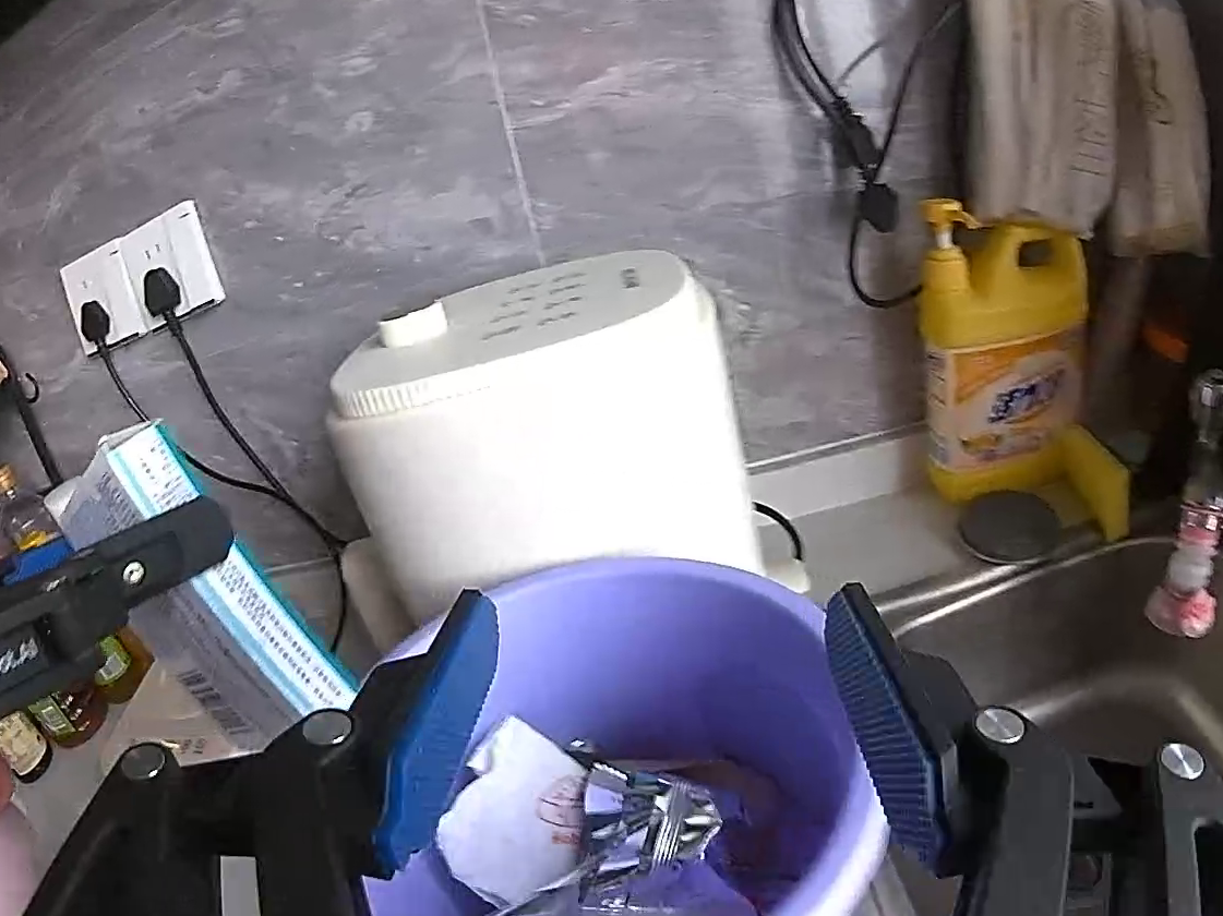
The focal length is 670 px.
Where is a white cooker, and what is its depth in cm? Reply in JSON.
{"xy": [537, 417], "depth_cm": 26.9}
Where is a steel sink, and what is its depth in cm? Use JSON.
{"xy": [1148, 657], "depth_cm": 43.0}
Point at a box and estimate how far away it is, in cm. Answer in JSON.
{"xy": [144, 493], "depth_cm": 14.1}
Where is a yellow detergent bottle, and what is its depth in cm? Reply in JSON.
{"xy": [1000, 362], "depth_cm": 44.7}
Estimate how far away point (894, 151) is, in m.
0.451
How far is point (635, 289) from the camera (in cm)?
32.2
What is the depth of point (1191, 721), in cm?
37.6
